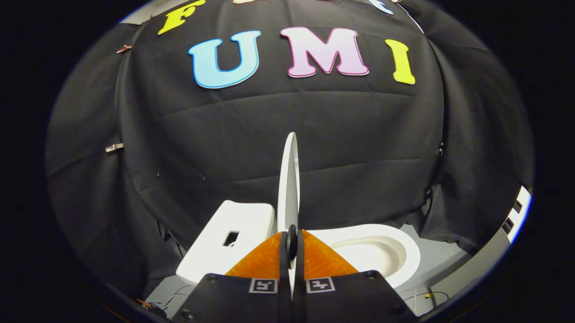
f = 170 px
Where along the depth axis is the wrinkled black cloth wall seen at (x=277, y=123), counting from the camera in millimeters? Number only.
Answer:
679
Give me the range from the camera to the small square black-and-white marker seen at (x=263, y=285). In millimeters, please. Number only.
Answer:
60
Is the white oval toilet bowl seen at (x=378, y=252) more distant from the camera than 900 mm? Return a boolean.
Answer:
False
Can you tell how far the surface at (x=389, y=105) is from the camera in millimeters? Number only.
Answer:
665
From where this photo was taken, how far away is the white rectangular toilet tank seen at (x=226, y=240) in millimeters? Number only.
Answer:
375
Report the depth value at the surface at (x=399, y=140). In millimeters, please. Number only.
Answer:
726
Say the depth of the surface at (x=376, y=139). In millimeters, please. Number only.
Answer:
720
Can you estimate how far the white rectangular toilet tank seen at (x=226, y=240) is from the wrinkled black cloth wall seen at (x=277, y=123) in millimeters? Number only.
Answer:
528
